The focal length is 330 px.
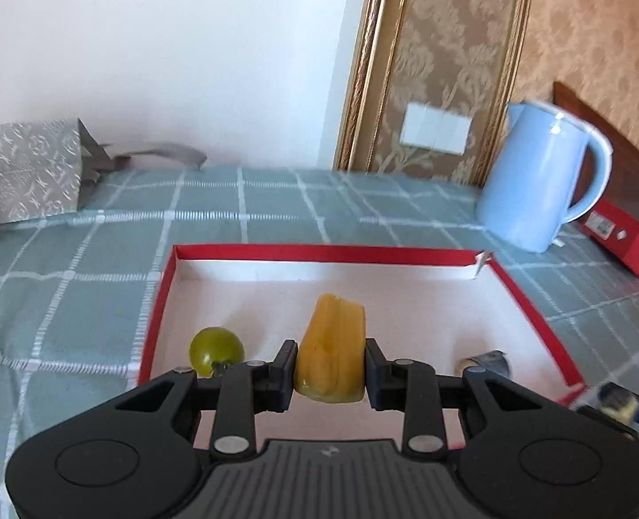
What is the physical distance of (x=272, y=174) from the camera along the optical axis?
1.673ft

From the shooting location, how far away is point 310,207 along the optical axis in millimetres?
433

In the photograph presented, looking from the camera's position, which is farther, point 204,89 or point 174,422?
point 204,89

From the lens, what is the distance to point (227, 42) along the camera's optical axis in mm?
520

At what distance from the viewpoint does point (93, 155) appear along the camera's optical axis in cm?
36.3

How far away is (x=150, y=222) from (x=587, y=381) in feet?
1.642

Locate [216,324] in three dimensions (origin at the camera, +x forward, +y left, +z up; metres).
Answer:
(0.236, 0.077, -0.048)

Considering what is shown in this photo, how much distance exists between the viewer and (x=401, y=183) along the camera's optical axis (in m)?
0.582

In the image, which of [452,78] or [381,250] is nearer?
[381,250]

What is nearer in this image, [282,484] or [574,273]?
[282,484]

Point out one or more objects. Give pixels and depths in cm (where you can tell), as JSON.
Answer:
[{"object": "grey bag", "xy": [28, 169]}, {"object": "green tomato", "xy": [216, 350], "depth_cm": 18.2}, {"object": "red tray", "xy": [160, 303], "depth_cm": 21.0}]

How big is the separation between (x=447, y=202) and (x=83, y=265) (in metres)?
0.538

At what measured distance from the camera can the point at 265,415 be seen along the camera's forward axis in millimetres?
183

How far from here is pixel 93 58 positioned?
0.444m

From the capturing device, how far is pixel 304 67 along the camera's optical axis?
590mm

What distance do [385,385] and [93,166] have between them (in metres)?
0.466

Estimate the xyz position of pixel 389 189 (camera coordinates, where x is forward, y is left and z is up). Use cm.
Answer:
(54.7, -11.9, 12.0)

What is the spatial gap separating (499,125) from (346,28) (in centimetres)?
42.2
